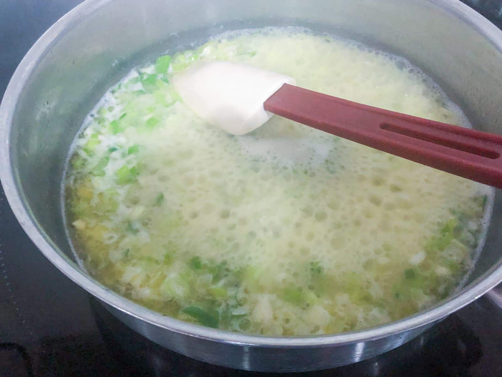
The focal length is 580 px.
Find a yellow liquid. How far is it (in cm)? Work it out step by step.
Position in the image: (270, 200)
Edges: (69, 185), (481, 215)
Span in the image = sqrt((481 - 69)^2 + (215 - 185)^2) = 413 px
Physical span ≈ 23.5 cm
Depth = focal length * physical span / span in the image = 580 * 23.5 / 413 = 33.0 cm
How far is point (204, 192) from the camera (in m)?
0.337
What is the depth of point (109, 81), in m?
0.405
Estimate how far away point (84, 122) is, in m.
0.386
